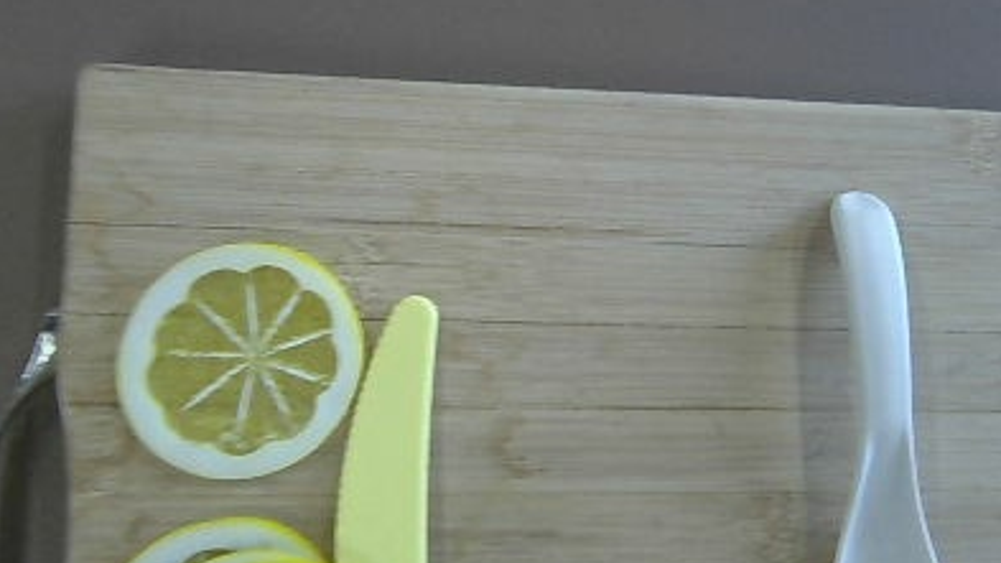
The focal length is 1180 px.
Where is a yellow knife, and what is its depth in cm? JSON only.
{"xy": [380, 536], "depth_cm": 29.8}
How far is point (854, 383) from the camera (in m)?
0.332
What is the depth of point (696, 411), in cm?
32.2
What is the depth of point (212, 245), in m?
0.300
